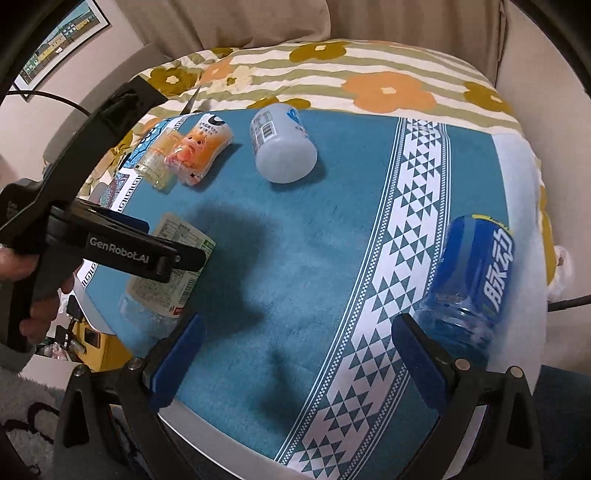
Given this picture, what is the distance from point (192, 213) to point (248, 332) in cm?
16.3

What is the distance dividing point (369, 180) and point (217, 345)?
219 millimetres

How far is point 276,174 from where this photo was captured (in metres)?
0.21

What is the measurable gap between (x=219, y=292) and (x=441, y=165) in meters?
0.27

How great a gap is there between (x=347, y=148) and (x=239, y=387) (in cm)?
27.1

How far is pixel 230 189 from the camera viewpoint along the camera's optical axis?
0.26m

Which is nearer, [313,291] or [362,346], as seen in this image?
[362,346]

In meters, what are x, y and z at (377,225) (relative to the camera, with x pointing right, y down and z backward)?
(0.073, -0.024, -0.197)

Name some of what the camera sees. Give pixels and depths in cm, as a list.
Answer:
- flowered blanket (369,74): 57.6 cm
- mat (296,240): 21.0 cm
- blue cup (470,284): 10.6 cm

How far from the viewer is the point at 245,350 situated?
182mm

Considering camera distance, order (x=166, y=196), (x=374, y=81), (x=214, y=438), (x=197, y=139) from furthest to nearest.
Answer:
1. (x=374, y=81)
2. (x=166, y=196)
3. (x=197, y=139)
4. (x=214, y=438)

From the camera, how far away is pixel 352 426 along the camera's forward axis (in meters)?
0.14

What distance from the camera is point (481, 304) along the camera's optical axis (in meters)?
0.10

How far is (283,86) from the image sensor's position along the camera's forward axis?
2.139 ft

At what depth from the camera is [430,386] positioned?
0.07 meters

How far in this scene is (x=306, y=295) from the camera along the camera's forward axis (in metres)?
0.19

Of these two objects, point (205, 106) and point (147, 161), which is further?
point (205, 106)

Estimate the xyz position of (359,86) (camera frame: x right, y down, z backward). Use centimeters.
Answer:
(19.8, -52.4, -56.2)
